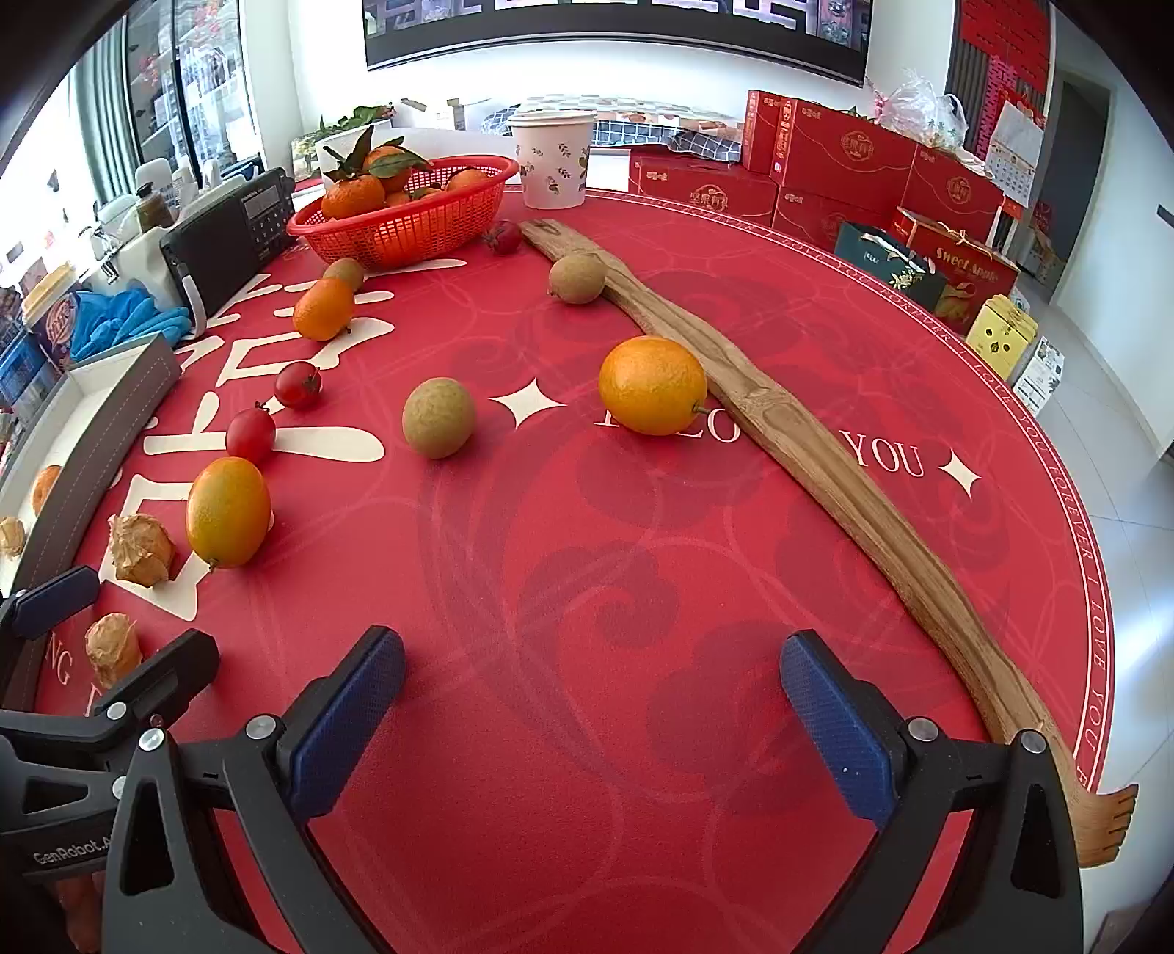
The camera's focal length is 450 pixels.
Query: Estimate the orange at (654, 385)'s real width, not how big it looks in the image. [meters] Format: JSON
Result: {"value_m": 0.036}
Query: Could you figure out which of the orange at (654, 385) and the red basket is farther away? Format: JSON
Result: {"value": "red basket"}
